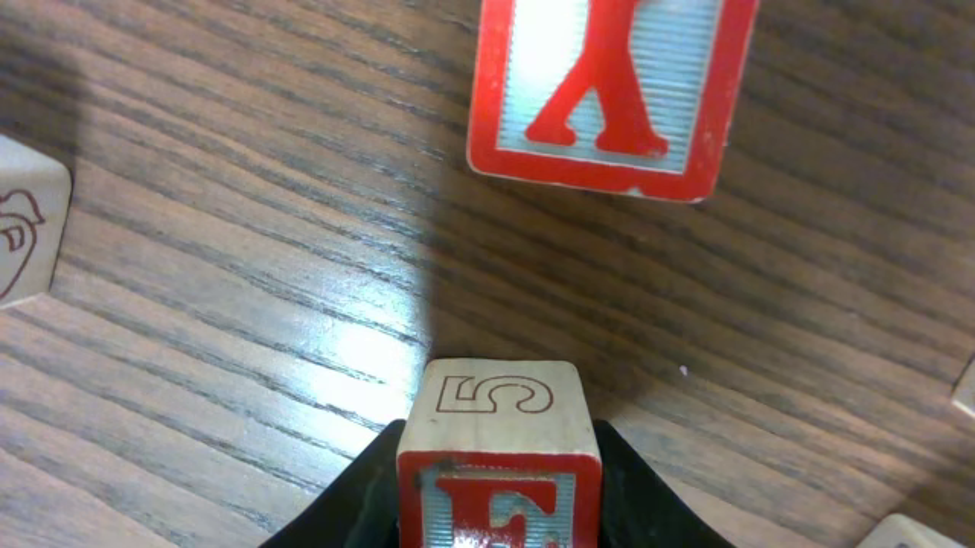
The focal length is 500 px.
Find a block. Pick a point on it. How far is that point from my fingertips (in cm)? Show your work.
Where the fingertips would meet: pixel (486, 449), depth: about 9.5 cm
Block: pixel (498, 465), depth: about 7.2 cm
Forward = object depth - fingertip depth = 7.2 - 9.5 = -2.3 cm
Right of the fingertips: about 0.2 cm
Down from the fingertips: about -0.6 cm
Straight-line distance = sqrt(forward^2 + right^2 + down^2) = sqrt((-2.3)^2 + 0.2^2 + (-0.6)^2) = 2.4 cm
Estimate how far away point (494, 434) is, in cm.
7.6
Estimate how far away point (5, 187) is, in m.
0.084
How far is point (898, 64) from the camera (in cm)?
8.0
